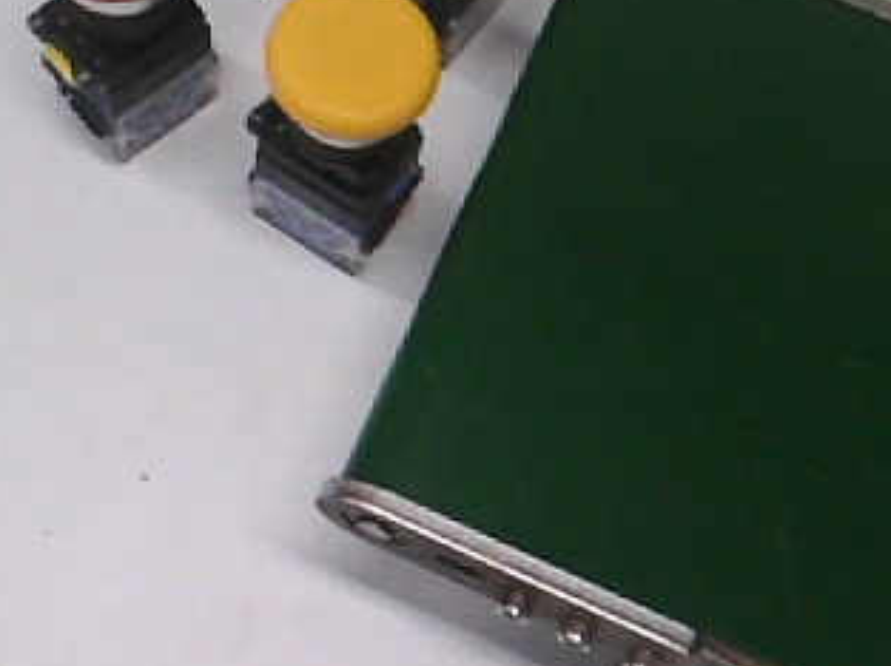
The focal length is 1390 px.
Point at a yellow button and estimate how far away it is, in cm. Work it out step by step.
Position in the image: (354, 49)
Edge pixels: (266, 59), (439, 59)
Apparent size = 439 - 266 = 173 px
Physical size ~ 3.8 cm
Depth = focal length * physical size / apparent size = 1390 * 3.8 / 173 = 30.5 cm
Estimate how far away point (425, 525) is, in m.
0.283
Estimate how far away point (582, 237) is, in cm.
30.3
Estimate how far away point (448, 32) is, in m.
0.367
